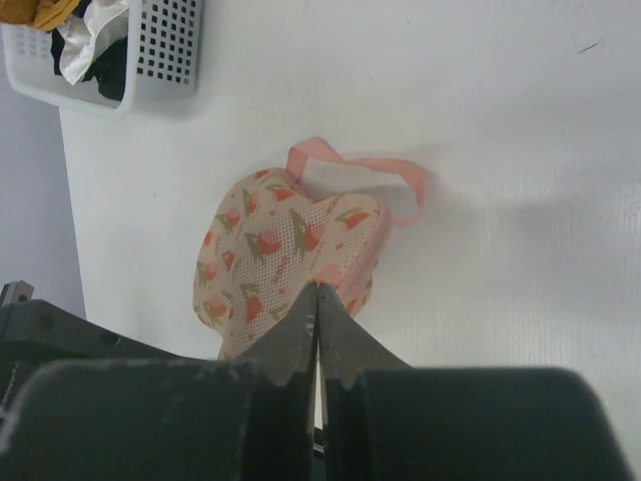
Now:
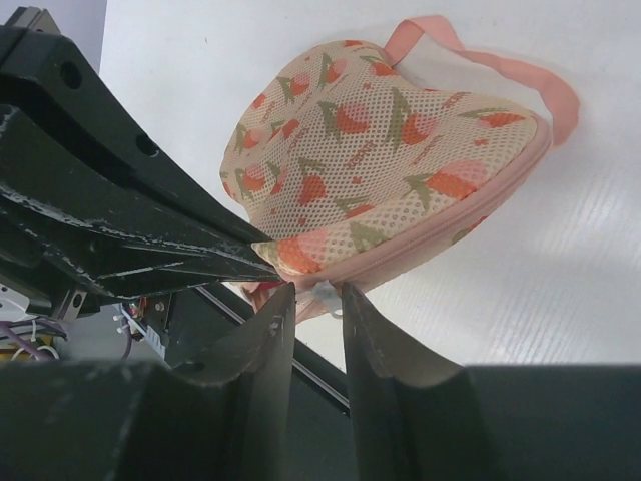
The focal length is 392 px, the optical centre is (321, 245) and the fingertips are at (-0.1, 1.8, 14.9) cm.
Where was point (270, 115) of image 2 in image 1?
[219, 247]
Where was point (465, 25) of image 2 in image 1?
[336, 141]
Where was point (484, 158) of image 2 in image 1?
[339, 261]
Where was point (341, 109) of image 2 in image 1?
[259, 237]
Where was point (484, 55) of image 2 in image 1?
[357, 161]
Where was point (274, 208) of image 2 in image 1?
[232, 331]
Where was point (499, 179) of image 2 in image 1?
[351, 273]
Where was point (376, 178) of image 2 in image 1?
[293, 285]
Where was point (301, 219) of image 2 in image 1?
[250, 335]
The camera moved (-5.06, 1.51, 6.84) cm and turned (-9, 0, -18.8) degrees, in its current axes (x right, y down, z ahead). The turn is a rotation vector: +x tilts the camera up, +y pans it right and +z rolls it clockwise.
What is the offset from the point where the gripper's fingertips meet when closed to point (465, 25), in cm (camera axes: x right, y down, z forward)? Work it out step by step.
In image 1: (336, 141)
Lens distortion: small
With the camera's turn undone = (336, 141) rotated by (9, 0, 18.8) degrees = (382, 84)
Disparity in x = 382 - 465 = -83 px
Pixels from centre = 382 - 321 = 61 px
Depth = (focal length · move right - pixels from centre · move ahead) / disparity = (392 · (-5.06) - 61 · 6.84) / (-83) = (-1983.52 - 417.24) / (-83) = -2400.76 / (-83) = 28.9 cm
Right of the camera ≈ 10.7 cm
Down from the camera ≈ -16.4 cm
Offset = (right, down, depth) - fingertips = (10.7, -16.4, 28.9) - (-0.1, 1.8, 14.9) = (10.8, -18.2, 14.0) cm
Between the fingers? no
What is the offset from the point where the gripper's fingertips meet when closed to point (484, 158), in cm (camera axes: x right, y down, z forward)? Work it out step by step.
In image 1: (339, 261)
Lens distortion: small
With the camera's turn undone = (339, 261) rotated by (9, 0, 18.8) degrees = (343, 205)
Disparity in x = 343 - 484 = -141 px
Pixels from centre = 343 - 321 = 22 px
Depth = (focal length · move right - pixels from centre · move ahead) / disparity = (392 · (-5.06) - 22 · 6.84) / (-141) = (-1983.52 - 150.48) / (-141) = -2134 / (-141) = 15.1 cm
Right of the camera = (x - centre x) · depth / focal length = (484 - 321) · 15.1 / 392 = 6.3 cm
Down from the camera = (y - centre y) · depth / focal length = (158 - 245) · 15.1 / 392 = -3.4 cm
Offset = (right, down, depth) - fingertips = (6.3, -3.4, 15.1) - (-0.1, 1.8, 14.9) = (6.4, -5.2, 0.2) cm
Between the fingers? no
